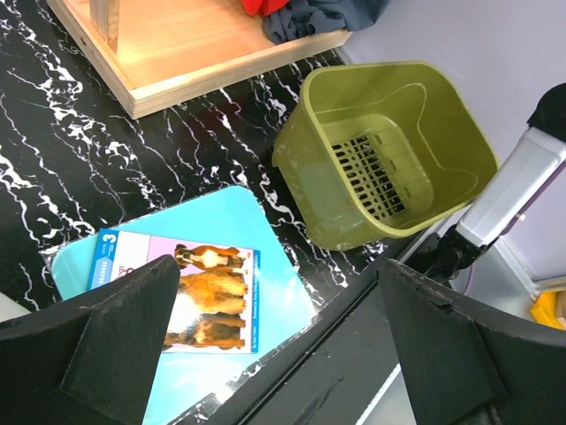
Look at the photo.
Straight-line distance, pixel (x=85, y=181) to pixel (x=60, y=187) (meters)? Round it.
0.03 meters
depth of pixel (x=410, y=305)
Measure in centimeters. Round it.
11 centimeters
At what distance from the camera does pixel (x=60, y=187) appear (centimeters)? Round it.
45 centimeters
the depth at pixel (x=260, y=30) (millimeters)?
726 millimeters
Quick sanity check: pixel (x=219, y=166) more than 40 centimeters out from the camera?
yes
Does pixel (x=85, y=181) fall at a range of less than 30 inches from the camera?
yes
